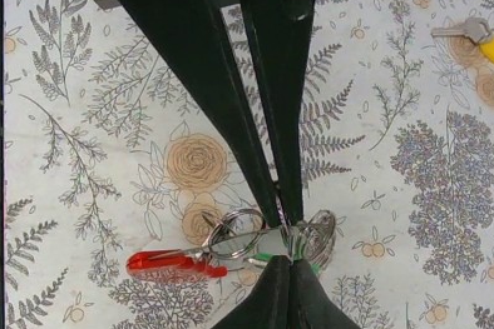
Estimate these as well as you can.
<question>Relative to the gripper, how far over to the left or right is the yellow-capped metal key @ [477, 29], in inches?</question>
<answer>Roughly 5.8 inches right for the yellow-capped metal key @ [477, 29].</answer>
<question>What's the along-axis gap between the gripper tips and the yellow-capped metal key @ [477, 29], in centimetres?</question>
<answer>27.9 centimetres.</answer>
